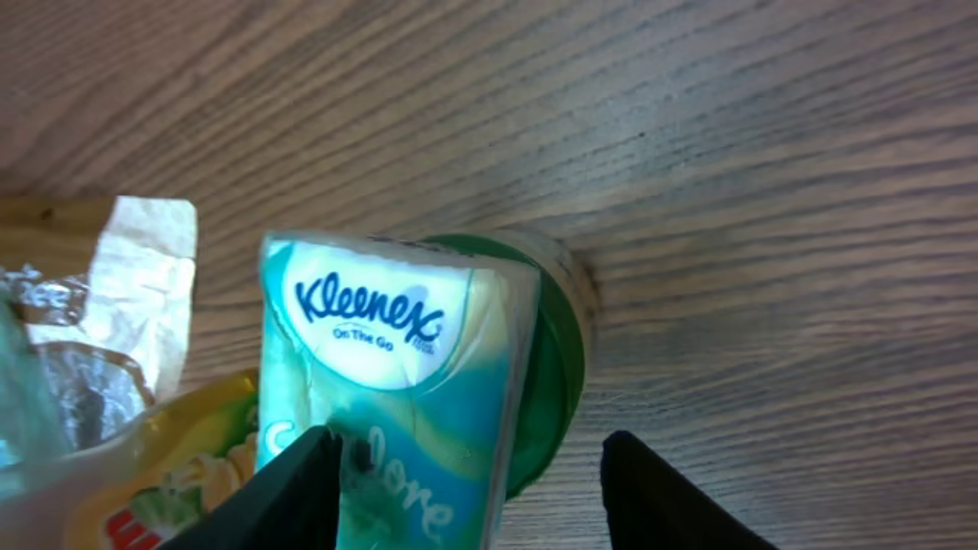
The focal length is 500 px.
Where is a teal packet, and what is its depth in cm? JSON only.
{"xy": [402, 318], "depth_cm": 8.6}
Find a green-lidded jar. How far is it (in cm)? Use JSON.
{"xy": [544, 376], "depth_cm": 10.8}
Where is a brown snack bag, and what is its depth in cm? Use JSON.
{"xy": [97, 252], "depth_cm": 23.1}
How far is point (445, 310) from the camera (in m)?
0.08
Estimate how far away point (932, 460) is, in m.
0.16
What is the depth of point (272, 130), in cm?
21.8
